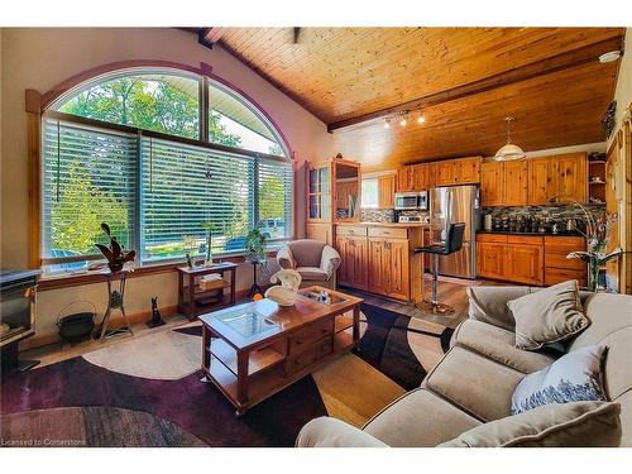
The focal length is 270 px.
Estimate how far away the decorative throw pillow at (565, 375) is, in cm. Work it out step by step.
Edges: (512, 394), (603, 380)
Actual size ≈ 33.4 cm
Size in pixels = √((603 − 512)² + (394 − 380)²) = 92 px
Distance from the camera = focal length × actual size / size in pixels = 270 × 33.4 / 92 = 98.0 cm
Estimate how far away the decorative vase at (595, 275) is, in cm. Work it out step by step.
Edges: (595, 258), (592, 291)
Actual size ≈ 23.0 cm
Size in pixels = √((595 − 592)² + (291 − 258)²) = 33 px
Distance from the camera = focal length × actual size / size in pixels = 270 × 23.0 / 33 = 188.2 cm
